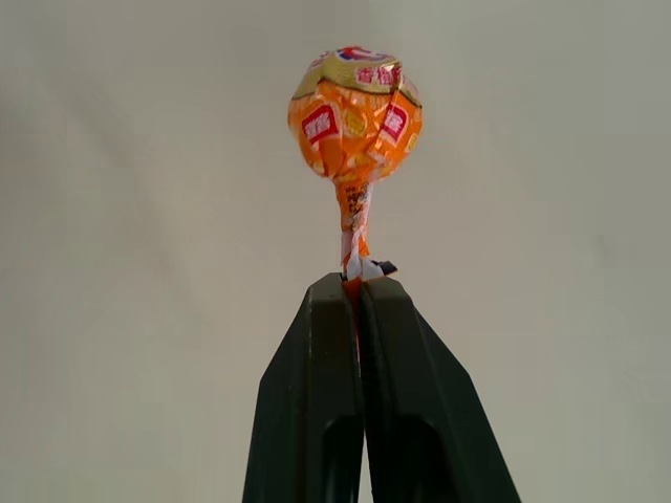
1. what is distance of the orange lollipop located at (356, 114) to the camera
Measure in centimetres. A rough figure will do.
I'd estimate 10cm.
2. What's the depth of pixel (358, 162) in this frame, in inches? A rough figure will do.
It's roughly 4in from the lens.
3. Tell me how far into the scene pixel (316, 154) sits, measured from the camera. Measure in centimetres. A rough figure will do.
Close to 10cm.
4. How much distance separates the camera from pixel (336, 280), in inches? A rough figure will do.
I'd estimate 4in.
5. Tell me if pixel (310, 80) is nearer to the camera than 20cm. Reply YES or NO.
YES.
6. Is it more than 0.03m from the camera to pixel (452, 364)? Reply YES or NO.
YES.
